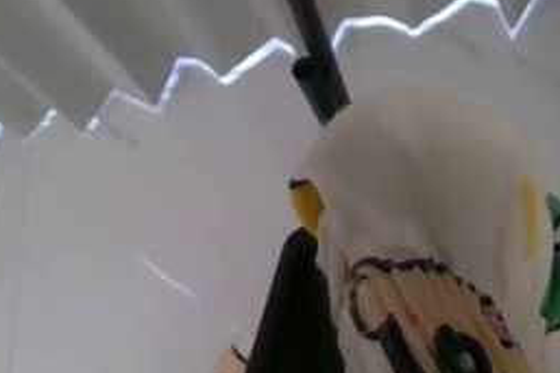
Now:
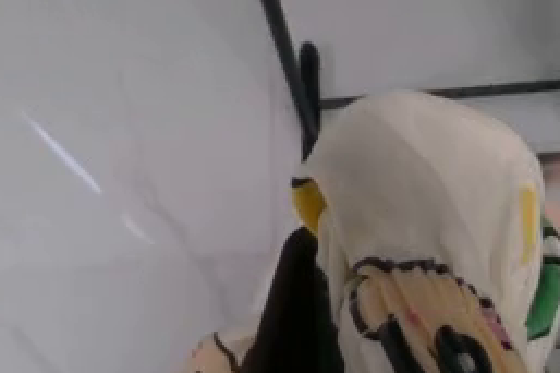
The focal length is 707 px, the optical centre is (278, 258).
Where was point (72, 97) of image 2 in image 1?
[176, 264]
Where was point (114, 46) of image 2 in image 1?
[213, 210]
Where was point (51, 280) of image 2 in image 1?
out of view
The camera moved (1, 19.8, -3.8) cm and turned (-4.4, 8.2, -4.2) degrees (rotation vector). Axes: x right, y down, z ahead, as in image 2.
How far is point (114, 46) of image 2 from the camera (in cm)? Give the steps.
In image 1: (213, 210)
Lens distortion: small
With the camera's turn undone = (213, 210) rotated by (4.4, -8.2, 4.2) degrees = (114, 145)
Disparity in y = 145 − 46 = 99 px
Pixels from centre = 145 − 258 = -113 px
Depth = (focal length × move down − pixels from centre × move ahead) ÷ disparity = (707 × 19.8 − (-113) × (-3.8)) ÷ 99 = (13998.6 − 429.4) ÷ 99 = 13569.2 ÷ 99 = 137.1 cm
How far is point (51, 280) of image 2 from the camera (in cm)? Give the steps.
In image 1: out of view, so can't triangulate
Depth by eye ≈ 124.6 cm
